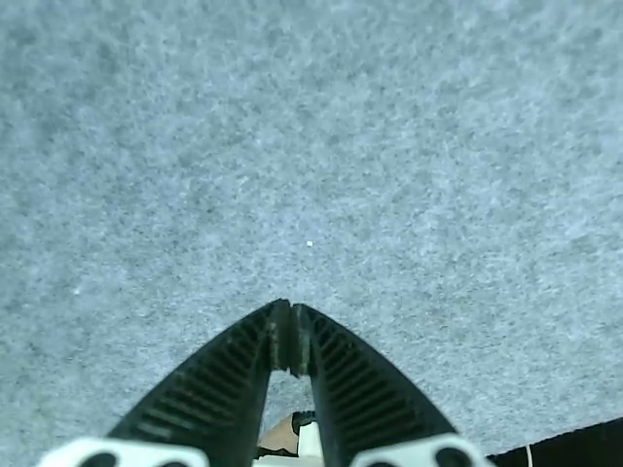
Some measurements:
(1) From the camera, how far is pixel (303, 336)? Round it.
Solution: It's about 12 cm away.
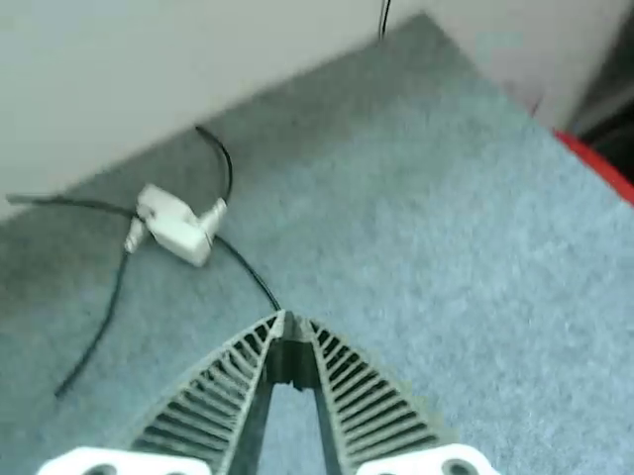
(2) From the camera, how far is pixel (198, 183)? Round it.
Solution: It's about 45 cm away.
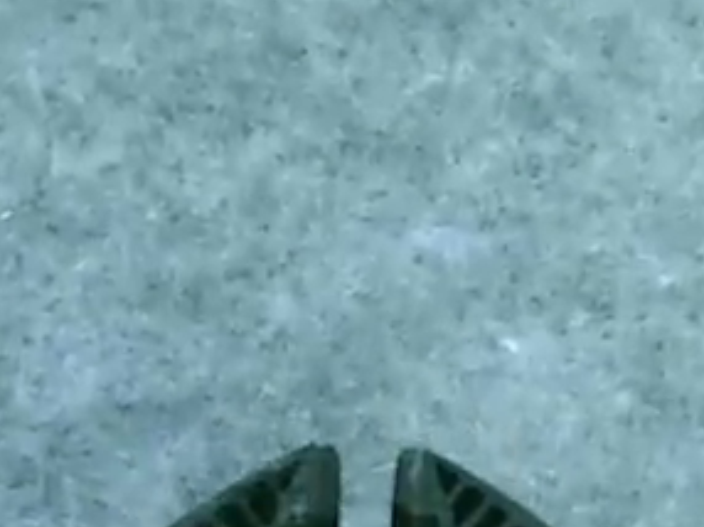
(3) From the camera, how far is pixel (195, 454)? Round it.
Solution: It's about 13 cm away.
